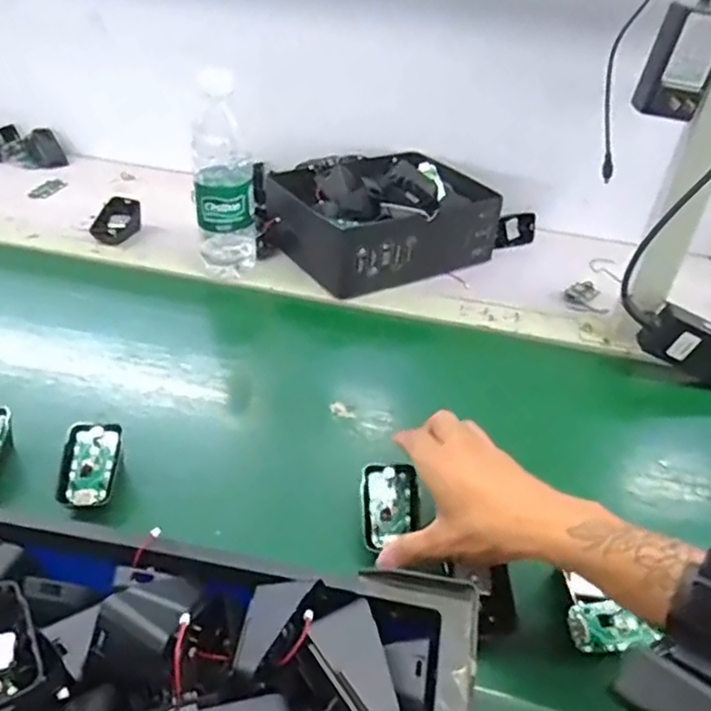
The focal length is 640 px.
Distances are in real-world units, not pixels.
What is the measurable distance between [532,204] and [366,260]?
1.131ft

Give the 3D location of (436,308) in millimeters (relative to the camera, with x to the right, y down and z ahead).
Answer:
(96, -56, 756)

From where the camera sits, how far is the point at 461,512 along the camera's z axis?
0.411 metres

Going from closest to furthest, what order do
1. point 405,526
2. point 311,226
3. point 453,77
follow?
1. point 405,526
2. point 311,226
3. point 453,77

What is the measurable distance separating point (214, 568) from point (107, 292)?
51.0 centimetres

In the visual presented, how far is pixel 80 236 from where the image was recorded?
822 millimetres

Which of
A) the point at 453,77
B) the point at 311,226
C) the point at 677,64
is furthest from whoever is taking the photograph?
the point at 453,77

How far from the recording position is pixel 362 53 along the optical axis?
88.5 cm

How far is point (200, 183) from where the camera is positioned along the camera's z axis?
0.731 meters

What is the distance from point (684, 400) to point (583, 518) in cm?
39.0

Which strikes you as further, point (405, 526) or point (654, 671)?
point (405, 526)

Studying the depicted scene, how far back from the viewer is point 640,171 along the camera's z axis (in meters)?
0.809

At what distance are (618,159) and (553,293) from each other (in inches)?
8.08

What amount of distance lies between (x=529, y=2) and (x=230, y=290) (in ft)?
1.624

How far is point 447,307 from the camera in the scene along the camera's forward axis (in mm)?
754

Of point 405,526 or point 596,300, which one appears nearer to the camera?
point 405,526

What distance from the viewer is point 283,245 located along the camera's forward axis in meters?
0.820

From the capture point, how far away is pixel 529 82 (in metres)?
0.824

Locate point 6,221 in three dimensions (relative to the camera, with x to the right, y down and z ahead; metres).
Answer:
(-0.465, -0.179, 0.850)

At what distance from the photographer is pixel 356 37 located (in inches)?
34.39

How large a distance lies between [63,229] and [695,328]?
76.2 centimetres

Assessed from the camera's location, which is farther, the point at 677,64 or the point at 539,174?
the point at 539,174

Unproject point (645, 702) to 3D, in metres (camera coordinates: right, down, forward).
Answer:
(0.146, 0.175, 0.322)
